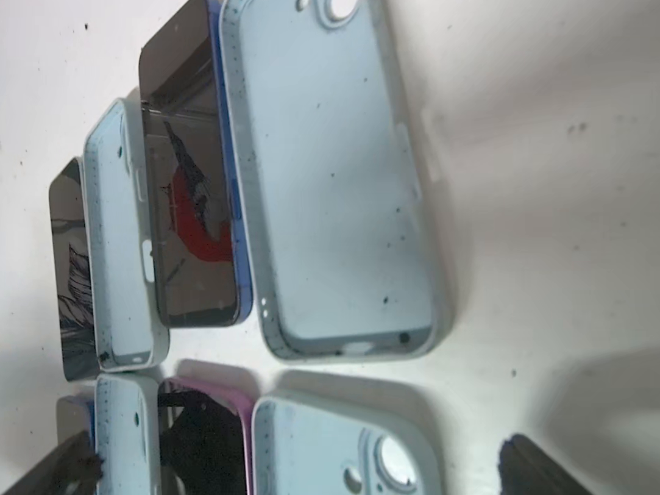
Question: what's the side-to-side gap from the fingers to the phone case at pixel (345, 266)
Give it in cm. No need to be exact. Answer in a sentence.
Answer: To line the gripper up with the phone case at pixel (345, 266), it needs to move 2 cm right.

Question: Robot self-check: advance 3 cm in gripper direction; still short of the phone case at pixel (345, 266)?
Answer: Yes.

